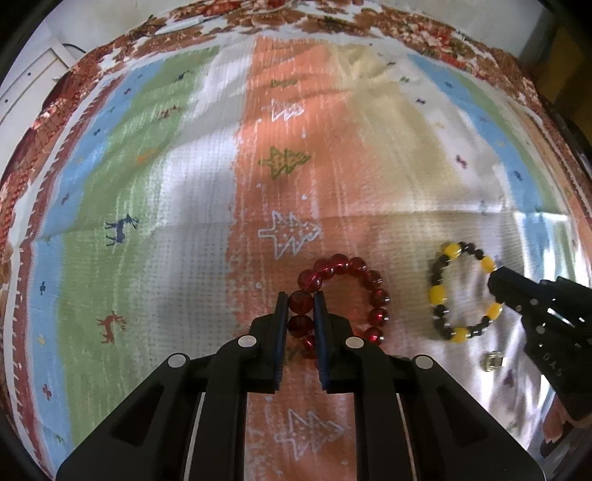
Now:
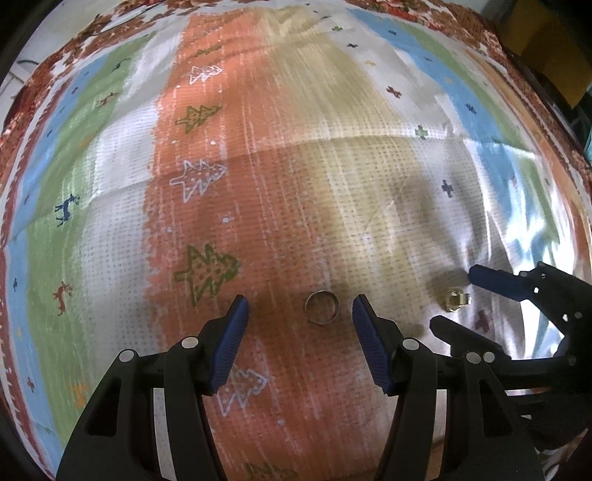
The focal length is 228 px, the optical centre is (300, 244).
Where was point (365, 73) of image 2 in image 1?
[438, 137]
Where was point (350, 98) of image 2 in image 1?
[427, 167]
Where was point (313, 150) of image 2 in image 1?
[400, 223]
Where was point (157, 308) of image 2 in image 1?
hidden
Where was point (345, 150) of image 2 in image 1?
[426, 226]
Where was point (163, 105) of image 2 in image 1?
[243, 138]
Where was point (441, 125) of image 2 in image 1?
[498, 198]
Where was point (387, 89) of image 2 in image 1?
[457, 158]
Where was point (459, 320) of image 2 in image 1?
[492, 378]
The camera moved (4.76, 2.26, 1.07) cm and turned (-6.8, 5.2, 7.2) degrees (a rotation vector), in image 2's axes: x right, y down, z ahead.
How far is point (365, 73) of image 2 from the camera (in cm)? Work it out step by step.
Match in image 1: (438, 137)
Lens distortion: too large to triangulate
Depth ≈ 18.6 cm
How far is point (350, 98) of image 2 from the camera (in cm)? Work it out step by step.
Match in image 1: (427, 167)
Lens distortion: too large to triangulate
Depth ≈ 17.0 cm
